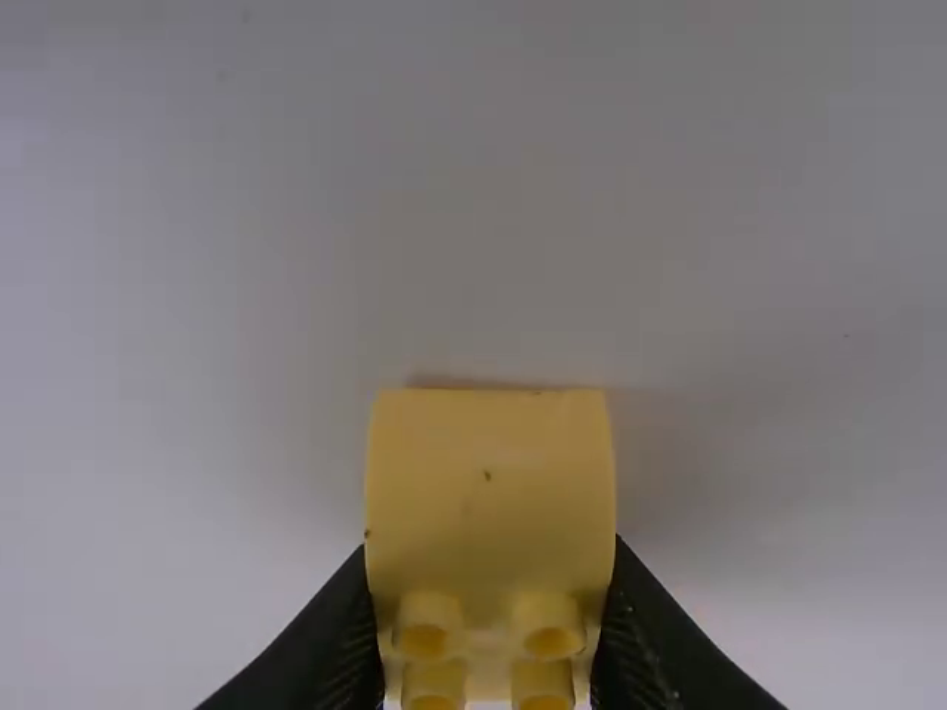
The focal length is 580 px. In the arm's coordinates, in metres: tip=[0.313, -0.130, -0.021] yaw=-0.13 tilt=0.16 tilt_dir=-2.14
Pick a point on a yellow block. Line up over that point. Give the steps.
Yellow block: pixel (489, 496)
Going straight down, the gripper lands at: (489, 570)
Gap right in the picture: about 0.001 m
Gap up in the picture: about 0.027 m
Picture right, in the arm's axes = (cos(yaw), sin(yaw)) = (cos(-0.13), sin(-0.13)) = (0.992, -0.130)
Picture up, in the arm's axes = (-sin(yaw), cos(yaw)) = (0.130, 0.992)
Move = gap right * picture right + gap up * picture up = 0.001 * (0.992, -0.130) + 0.027 * (0.130, 0.992) = (0.005, 0.027) m
Target = tip + move = (0.313, -0.130) + (0.005, 0.027) = (0.318, -0.103) m
Distance to move = sqrt(0.005^2 + 0.027^2) = 0.027 m
Lined up to begin with (within 0.02 m)? 0.027 >= 0.02, so no
